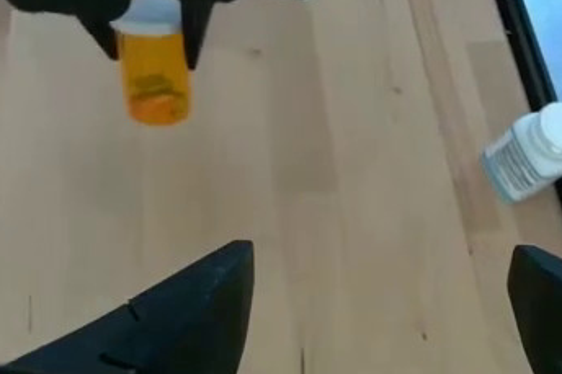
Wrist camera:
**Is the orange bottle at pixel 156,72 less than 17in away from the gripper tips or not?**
Yes

